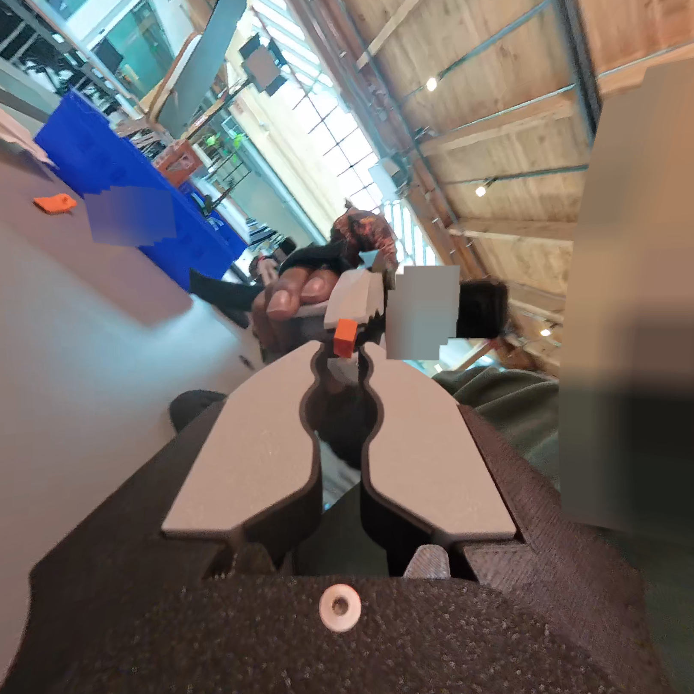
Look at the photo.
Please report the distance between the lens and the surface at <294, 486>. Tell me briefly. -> It's about 2.7 in away.
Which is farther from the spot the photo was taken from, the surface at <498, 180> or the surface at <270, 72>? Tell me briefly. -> The surface at <498, 180> lies farther out.
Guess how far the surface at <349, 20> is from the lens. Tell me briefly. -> Maybe 169.2 in.
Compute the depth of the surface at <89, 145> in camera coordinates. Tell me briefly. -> Its depth is about 19.2 in.
